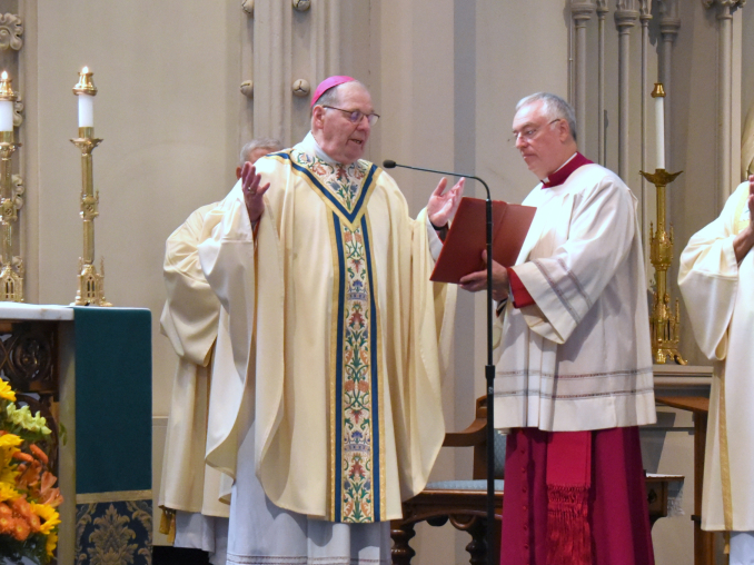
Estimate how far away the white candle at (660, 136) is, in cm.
1254.7
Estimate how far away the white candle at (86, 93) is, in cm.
1018.0
